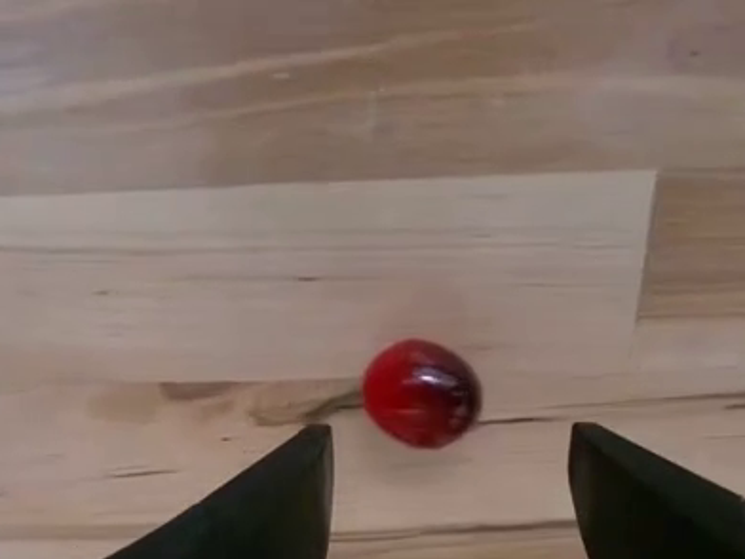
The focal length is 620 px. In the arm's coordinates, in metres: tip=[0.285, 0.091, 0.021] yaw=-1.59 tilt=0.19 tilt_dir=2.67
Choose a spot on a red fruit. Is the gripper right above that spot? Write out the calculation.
Red fruit: pixel (420, 392)
Spot straight below the gripper: (461, 400)
Offset right in the picture ≈ -0.008 m
Offset up in the picture ≈ 0.001 m
Picture right, in the arm's axes = (cos(yaw), sin(yaw)) = (cos(-1.59), sin(-1.59)) = (-0.019, -1.000)
Picture up, in the arm's axes = (-sin(yaw), cos(yaw)) = (1.000, -0.019)
Move = offset right · picture right + offset up · picture up = -0.008 · (-0.019, -1.000) + 0.001 · (1.000, -0.019) = (0.001, 0.008) m
Goal = tip + move = (0.285, 0.091) + (0.001, 0.008) = (0.286, 0.099) m
Distance to move = √(0.001² + 0.008²) = 0.008 m
Lined up (within 0.02 m)? 0.008 < 0.02, so yes
